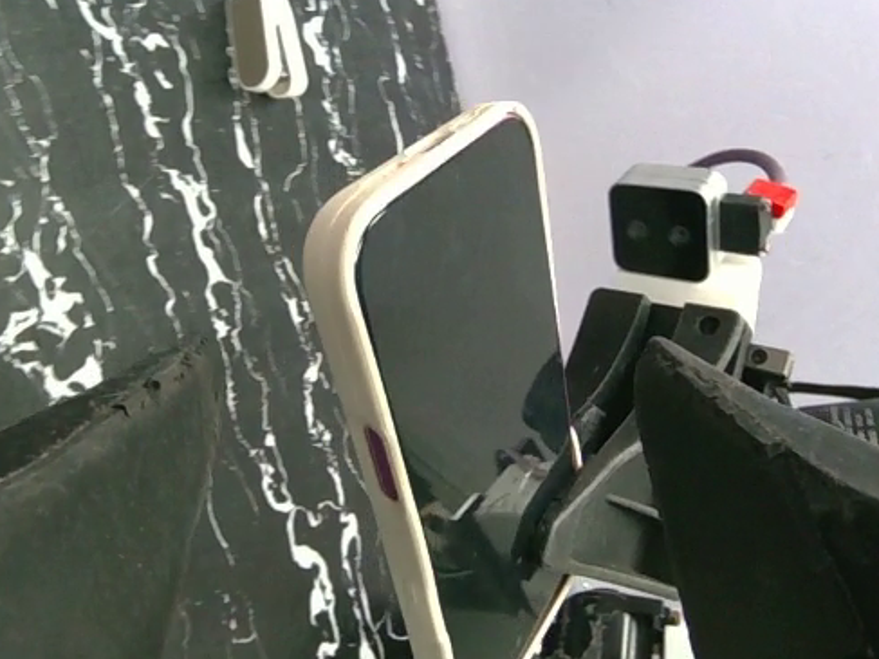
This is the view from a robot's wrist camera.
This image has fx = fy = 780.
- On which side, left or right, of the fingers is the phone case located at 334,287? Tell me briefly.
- Left, as far as I can tell.
